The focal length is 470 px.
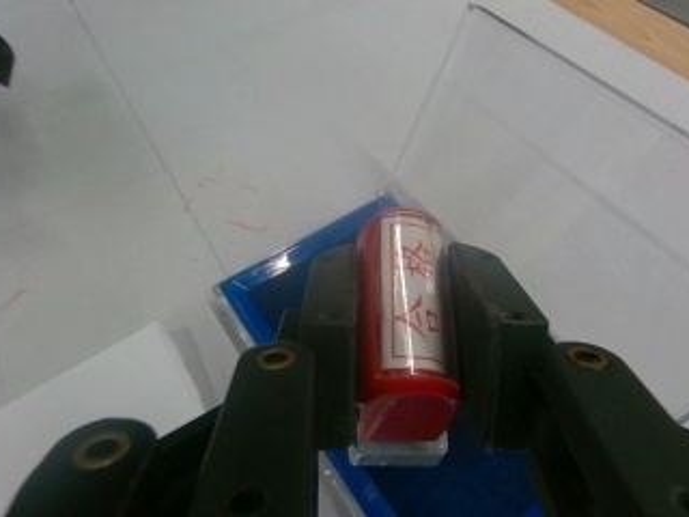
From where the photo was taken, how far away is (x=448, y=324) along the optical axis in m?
0.09

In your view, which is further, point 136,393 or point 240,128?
point 240,128

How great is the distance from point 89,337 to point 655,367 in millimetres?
223

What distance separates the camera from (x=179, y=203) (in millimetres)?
228

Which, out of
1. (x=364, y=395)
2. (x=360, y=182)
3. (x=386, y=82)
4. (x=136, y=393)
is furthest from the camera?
(x=386, y=82)

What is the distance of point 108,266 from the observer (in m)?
0.21

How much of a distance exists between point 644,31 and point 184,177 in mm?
352

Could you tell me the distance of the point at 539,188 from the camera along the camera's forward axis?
22.9cm

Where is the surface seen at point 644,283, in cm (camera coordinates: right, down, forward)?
(13.0, 1.1, 19.7)

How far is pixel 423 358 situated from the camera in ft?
0.28

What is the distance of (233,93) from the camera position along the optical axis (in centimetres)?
27.5

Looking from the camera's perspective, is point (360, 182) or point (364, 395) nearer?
point (364, 395)

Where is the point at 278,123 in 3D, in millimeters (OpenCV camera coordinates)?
(-36, -74, 259)

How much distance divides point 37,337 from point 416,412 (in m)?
0.17

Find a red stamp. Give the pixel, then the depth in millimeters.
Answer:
[401, 313], 89 millimeters

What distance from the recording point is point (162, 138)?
0.25m

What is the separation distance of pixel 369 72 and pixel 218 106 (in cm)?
9.3

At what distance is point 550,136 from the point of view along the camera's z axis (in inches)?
9.82
